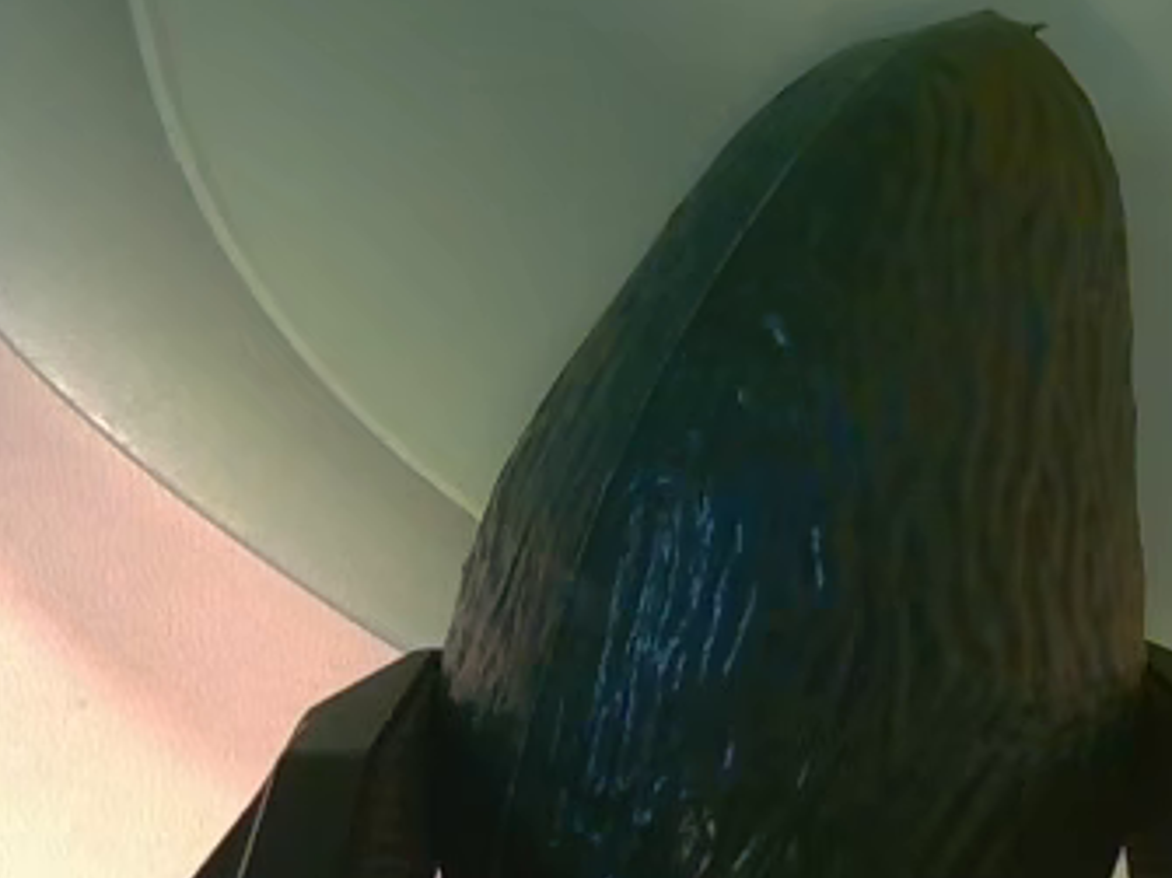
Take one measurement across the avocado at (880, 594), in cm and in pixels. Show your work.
Real size ~ 5.5 cm
Edge pixels: (460, 594), (1142, 594)
Apparent size = 1142 - 460 = 682 px
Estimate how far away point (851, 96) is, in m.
0.102
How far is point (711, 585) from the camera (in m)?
0.096
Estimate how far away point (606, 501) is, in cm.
9.8
